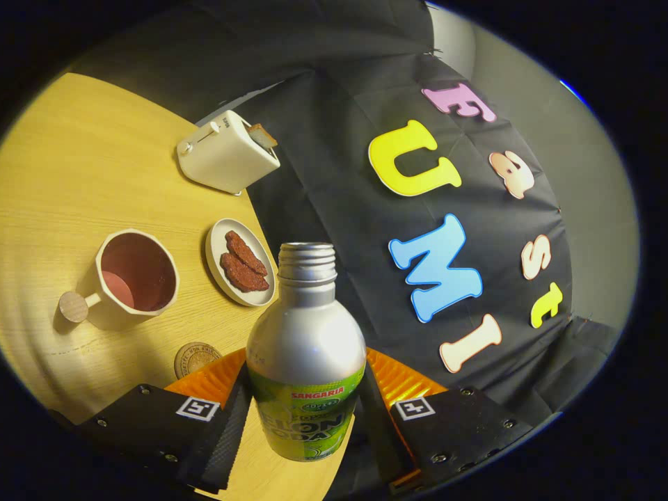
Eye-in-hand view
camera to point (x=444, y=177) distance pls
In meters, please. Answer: 0.689 m
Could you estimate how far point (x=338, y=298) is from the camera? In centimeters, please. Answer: 69.9 cm
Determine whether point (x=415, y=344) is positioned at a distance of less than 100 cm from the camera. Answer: yep
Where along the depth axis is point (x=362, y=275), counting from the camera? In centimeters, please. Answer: 69.6 cm
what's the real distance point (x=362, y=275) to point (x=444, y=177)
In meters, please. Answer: 0.485 m
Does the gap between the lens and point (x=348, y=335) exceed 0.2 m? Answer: nope
